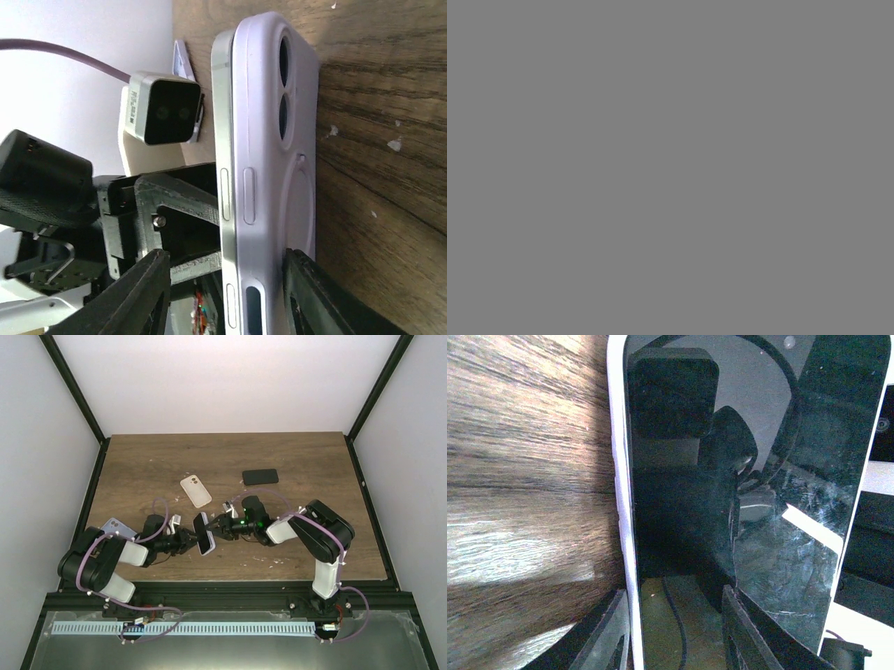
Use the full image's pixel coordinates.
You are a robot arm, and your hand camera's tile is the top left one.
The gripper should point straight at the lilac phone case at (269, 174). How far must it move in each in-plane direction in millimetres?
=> right 13 mm and up 34 mm
